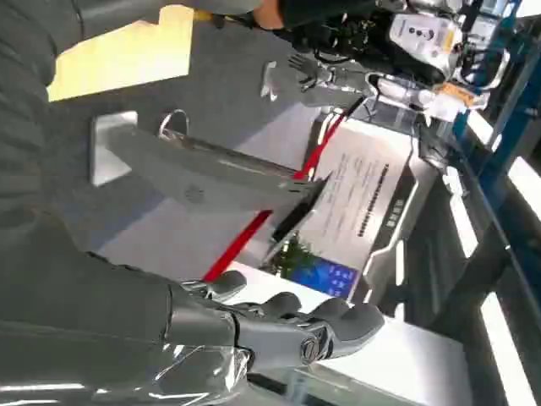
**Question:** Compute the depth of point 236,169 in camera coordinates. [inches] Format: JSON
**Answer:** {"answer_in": 66.2}

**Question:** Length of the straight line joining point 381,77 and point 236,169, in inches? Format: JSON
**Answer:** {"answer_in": 38.9}

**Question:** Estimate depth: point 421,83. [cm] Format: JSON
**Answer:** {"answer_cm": 201.1}

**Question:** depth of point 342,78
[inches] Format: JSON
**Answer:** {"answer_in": 83.0}

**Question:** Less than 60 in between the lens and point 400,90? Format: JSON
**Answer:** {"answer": false}

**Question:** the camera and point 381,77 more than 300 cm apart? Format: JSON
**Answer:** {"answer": false}

